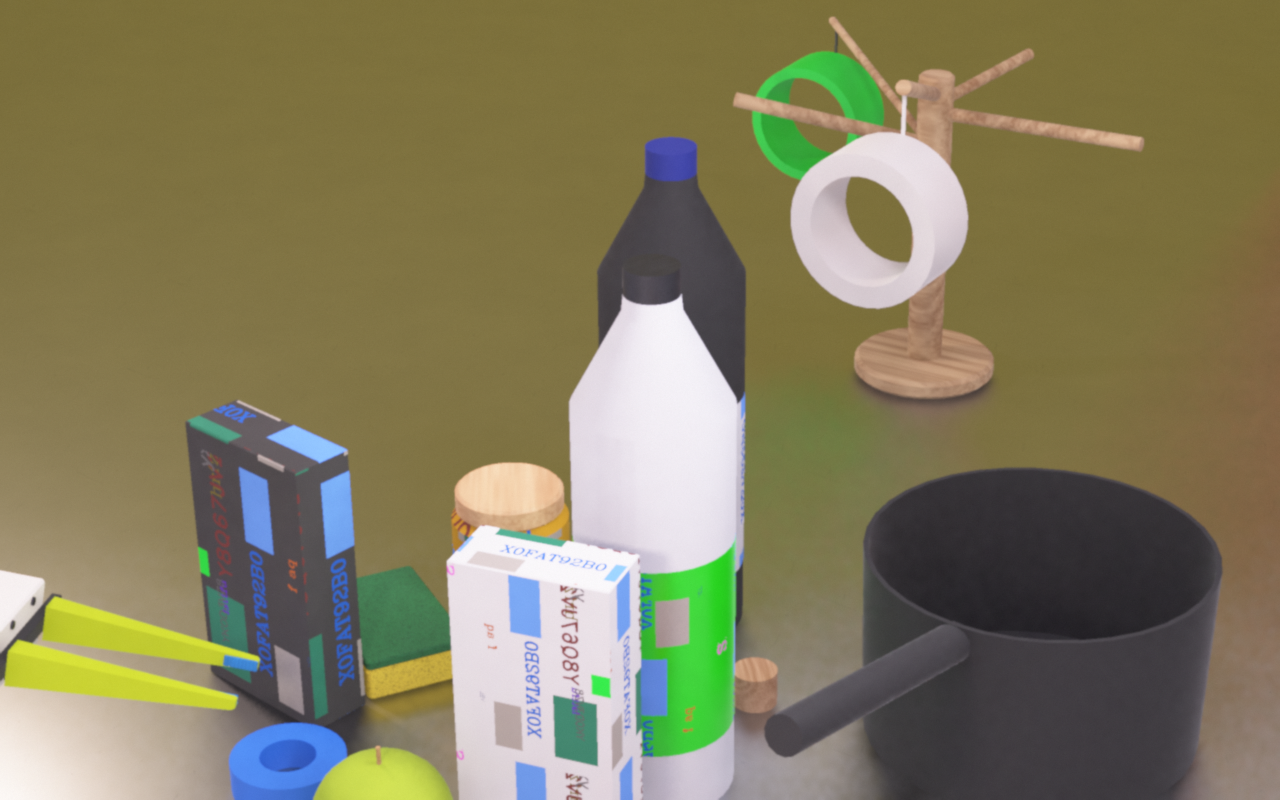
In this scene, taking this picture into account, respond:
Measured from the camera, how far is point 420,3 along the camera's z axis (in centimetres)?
272.3

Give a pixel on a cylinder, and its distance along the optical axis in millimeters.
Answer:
(755, 685), 1417 millimeters

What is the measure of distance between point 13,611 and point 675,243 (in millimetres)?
422

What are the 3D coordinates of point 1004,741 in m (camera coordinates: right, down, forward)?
(0.197, 0.185, 1.309)

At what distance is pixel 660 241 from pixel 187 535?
0.433 meters

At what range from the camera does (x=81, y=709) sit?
1.436 meters

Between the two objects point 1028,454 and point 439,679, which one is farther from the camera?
point 1028,454

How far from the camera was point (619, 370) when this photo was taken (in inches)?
48.72

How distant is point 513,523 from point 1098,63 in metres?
1.267

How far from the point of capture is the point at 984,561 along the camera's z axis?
147.5cm

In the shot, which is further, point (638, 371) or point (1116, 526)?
point (1116, 526)

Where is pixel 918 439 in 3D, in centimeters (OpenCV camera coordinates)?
(20.0, 2.8, 174.2)

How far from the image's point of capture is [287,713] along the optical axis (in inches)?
56.17

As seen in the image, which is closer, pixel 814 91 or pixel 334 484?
pixel 334 484

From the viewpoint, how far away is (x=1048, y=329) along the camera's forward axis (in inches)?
75.23

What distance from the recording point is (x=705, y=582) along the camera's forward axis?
50.31 inches

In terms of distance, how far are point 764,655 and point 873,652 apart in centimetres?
13.1

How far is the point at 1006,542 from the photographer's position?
1472 millimetres
